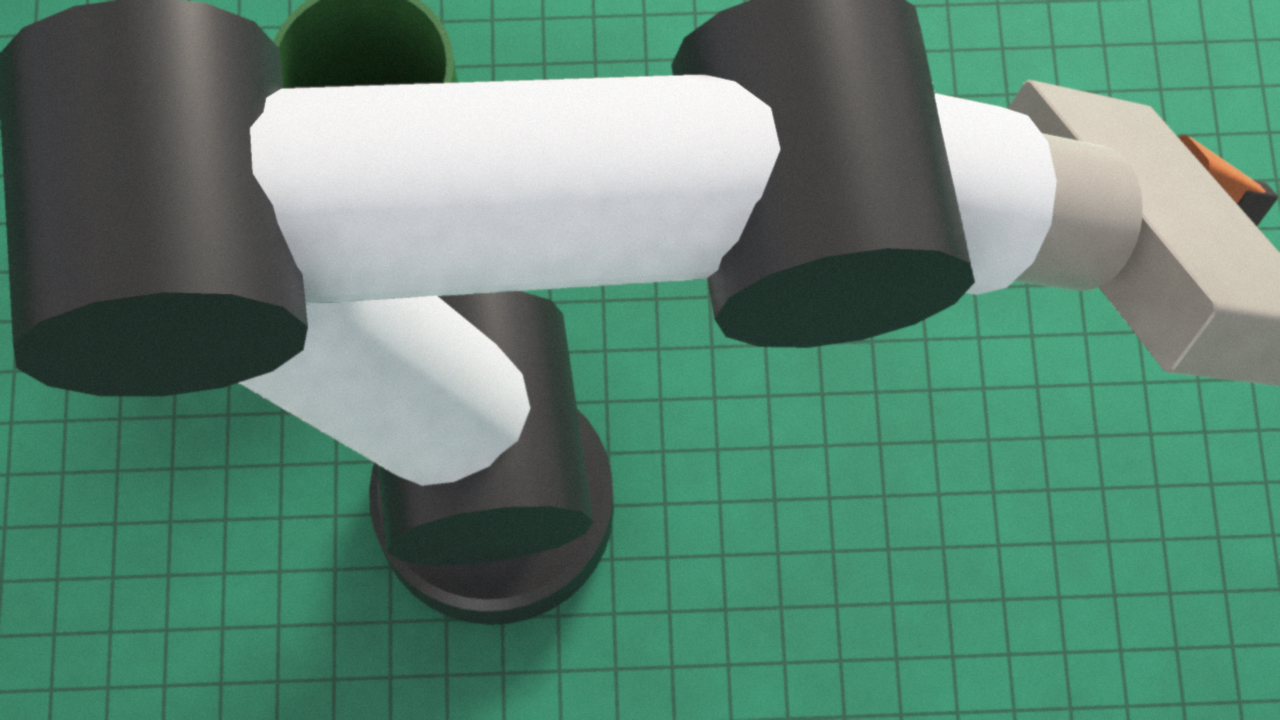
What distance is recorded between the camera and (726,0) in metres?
1.030

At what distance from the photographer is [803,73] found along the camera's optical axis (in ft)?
2.067

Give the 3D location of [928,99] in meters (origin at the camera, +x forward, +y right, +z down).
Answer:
(0.647, 0.086, -0.078)

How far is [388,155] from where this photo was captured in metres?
0.592

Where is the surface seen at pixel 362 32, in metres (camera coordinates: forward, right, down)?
(0.943, -0.121, -0.143)

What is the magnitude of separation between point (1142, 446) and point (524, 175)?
1.464 ft

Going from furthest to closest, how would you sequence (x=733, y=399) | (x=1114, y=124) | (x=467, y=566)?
1. (x=733, y=399)
2. (x=467, y=566)
3. (x=1114, y=124)

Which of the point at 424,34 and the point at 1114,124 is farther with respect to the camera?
the point at 424,34

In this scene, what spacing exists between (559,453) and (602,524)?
0.109 metres

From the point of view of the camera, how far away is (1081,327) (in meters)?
0.976

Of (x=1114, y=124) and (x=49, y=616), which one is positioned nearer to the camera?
(x=1114, y=124)

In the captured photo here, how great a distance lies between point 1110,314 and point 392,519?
1.180 ft

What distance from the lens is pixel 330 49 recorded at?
947mm

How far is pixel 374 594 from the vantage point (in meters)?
0.935

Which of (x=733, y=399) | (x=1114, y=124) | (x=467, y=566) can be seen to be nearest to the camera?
(x=1114, y=124)

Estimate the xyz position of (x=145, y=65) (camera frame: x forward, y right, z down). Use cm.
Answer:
(57.2, -13.1, -7.8)

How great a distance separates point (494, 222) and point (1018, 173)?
0.562ft

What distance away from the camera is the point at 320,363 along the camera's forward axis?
66.1 cm

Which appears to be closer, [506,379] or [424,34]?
[506,379]

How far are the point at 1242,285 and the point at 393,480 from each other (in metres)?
0.315

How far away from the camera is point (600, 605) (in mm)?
934

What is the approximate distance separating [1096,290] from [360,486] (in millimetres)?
343

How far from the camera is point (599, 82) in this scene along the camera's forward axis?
63.2 cm
